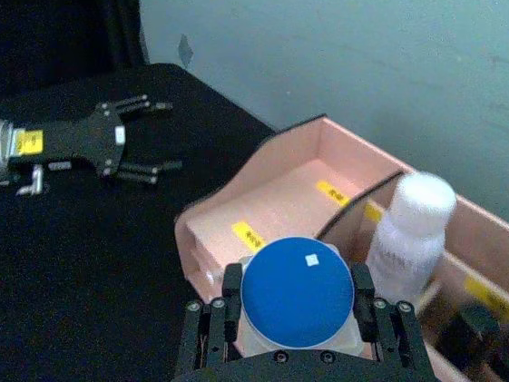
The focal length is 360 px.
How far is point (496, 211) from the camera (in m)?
0.38
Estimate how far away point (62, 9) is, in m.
0.78
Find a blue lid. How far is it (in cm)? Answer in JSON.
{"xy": [296, 292], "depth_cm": 14.9}
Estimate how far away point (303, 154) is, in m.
0.40
